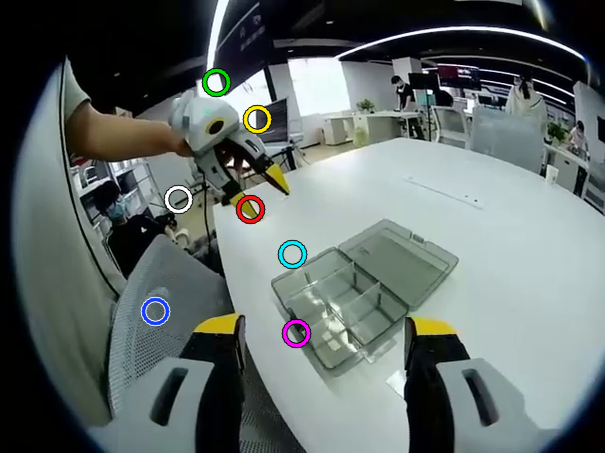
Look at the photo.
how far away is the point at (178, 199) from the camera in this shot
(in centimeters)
Around 369.3 cm.

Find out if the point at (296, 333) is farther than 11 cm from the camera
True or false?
True.

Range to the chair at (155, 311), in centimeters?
Around 20.5 cm.

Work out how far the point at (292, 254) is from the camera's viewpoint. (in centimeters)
Around 40.3 cm.

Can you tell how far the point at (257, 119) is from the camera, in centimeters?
Around 100.3 cm.

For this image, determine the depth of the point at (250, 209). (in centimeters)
Around 25.3 cm.

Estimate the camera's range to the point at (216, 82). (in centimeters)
Around 289.6 cm.

